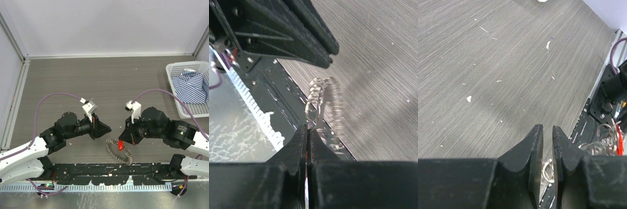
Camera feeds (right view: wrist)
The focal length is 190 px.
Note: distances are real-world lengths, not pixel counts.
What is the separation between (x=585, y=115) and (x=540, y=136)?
31.7 centimetres

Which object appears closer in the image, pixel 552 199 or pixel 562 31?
pixel 552 199

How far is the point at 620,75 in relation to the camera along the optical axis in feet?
1.318

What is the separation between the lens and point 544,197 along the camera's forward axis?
0.306 m

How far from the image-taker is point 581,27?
0.530 meters

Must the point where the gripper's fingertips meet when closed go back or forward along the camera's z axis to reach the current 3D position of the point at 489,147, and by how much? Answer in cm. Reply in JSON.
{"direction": "forward", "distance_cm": 15.5}

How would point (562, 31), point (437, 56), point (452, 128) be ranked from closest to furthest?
1. point (452, 128)
2. point (437, 56)
3. point (562, 31)

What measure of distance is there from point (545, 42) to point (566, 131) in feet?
0.706

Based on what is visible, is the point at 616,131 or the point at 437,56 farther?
the point at 437,56

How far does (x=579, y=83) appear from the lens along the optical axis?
0.440m

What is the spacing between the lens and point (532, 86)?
0.380m

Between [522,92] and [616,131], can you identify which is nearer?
[616,131]

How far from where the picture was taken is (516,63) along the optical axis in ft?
1.265

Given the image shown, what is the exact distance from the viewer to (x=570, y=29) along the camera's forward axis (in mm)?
506

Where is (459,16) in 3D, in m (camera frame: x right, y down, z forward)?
(-0.117, -0.165, 0.373)

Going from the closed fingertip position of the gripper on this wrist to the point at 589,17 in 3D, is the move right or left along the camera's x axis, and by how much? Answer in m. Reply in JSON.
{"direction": "right", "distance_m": 0.191}

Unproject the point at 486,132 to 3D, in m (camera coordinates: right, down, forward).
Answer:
(-0.056, 0.044, 0.311)

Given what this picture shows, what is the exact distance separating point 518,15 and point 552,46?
105 mm

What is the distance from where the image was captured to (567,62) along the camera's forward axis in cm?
44.9

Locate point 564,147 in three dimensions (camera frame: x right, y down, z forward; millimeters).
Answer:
(21, 21, 91)

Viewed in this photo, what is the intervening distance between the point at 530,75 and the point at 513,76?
0.128 ft

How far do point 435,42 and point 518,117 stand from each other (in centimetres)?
18.6

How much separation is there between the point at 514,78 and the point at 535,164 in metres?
0.289

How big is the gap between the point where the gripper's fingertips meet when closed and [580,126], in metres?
0.267

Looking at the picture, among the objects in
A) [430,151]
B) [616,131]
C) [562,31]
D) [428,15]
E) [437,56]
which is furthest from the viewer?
[562,31]

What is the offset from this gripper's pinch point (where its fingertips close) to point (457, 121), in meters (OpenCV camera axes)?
(-0.116, 0.007, 0.153)

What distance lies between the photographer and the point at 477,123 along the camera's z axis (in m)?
0.310
